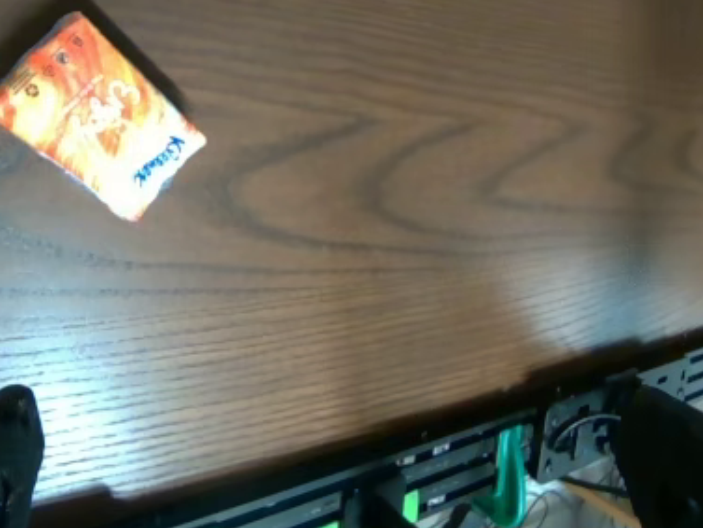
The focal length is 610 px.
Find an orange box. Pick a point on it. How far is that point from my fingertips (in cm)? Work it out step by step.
Where the fingertips would meet: pixel (320, 421), depth ≈ 9.5 cm
Orange box: pixel (75, 101), depth ≈ 23.3 cm
Ahead = object depth - fingertip depth = 23.3 - 9.5 = 13.8 cm
Right of the fingertips ≈ -9.6 cm
Down from the fingertips ≈ -7.4 cm
Distance = sqrt(ahead^2 + right^2 + down^2) = sqrt(13.8^2 + (-9.6)^2 + (-7.4)^2) = 18.4 cm
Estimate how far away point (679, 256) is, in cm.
56.7
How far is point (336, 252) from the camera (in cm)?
35.3
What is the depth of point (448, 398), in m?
0.429
